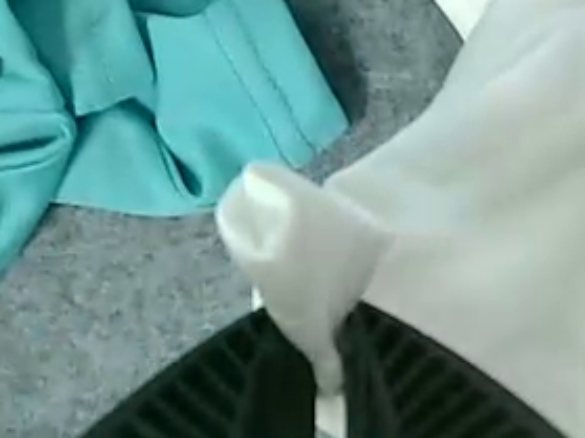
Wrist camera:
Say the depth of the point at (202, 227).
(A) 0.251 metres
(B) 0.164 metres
(A) 0.251 metres
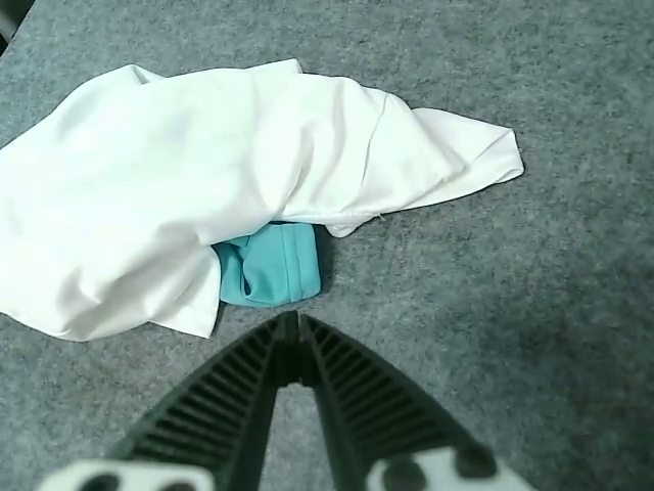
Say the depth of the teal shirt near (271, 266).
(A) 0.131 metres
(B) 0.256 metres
(B) 0.256 metres
